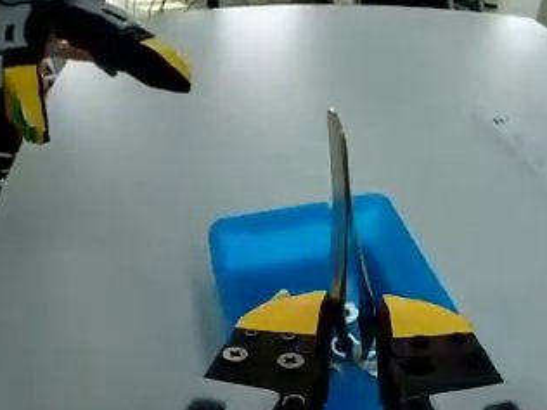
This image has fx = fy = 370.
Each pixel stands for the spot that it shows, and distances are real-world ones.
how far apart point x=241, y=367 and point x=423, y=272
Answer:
I'd say 16.2 centimeters.
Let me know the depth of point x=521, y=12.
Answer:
About 222.1 centimeters.
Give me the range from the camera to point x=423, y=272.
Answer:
Maybe 20.7 centimeters.
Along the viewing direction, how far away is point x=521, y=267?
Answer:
25.2 centimeters.
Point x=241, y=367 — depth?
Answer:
I'd say 7.7 centimeters.
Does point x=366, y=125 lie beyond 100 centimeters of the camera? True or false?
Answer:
false
